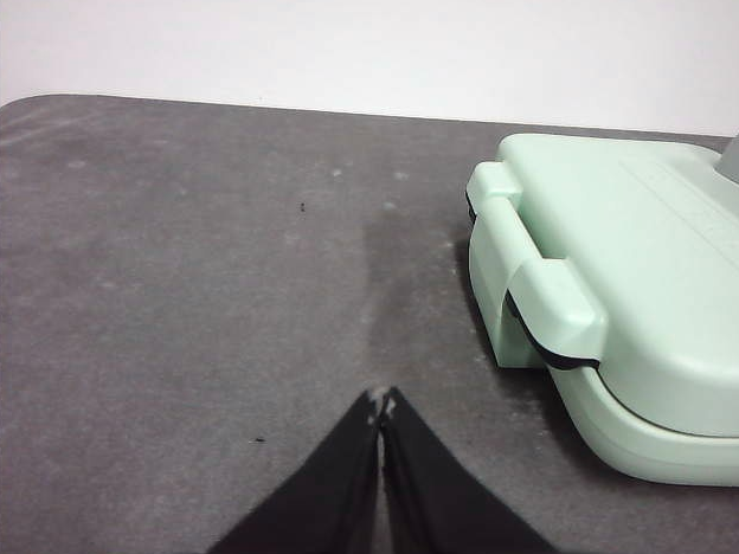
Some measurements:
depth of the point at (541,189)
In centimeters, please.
30.8 centimeters

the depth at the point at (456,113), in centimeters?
70.4 centimeters

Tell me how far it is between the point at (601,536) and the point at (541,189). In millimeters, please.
180 millimeters

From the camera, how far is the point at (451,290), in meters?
0.368 meters

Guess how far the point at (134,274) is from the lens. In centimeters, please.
35.9 centimeters

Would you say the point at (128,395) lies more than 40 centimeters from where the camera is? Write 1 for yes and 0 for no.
0

